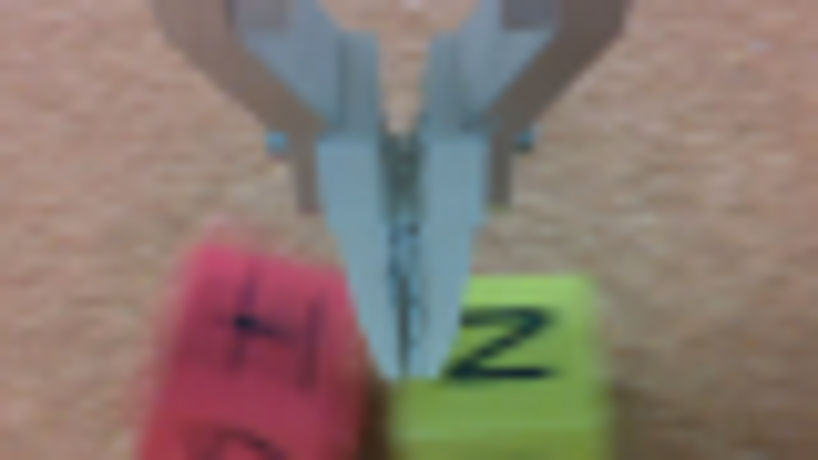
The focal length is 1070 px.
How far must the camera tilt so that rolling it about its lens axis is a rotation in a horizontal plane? 42 degrees
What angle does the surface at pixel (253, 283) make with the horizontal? 13 degrees
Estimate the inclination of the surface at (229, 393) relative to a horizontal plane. 30 degrees
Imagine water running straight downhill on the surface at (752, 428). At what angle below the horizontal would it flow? 0 degrees
